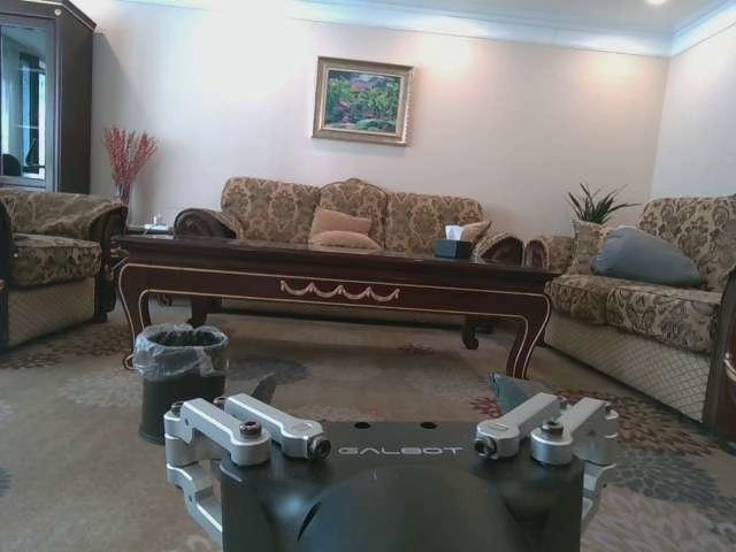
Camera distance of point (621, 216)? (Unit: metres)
Somewhere near 3.968 m.
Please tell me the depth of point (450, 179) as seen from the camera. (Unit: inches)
Looks like 152.6 in.
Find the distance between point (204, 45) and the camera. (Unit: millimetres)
Looks like 3674 mm.
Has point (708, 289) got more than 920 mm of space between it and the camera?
Yes
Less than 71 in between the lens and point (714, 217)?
No
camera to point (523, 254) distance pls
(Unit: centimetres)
The depth is 300.3 cm.
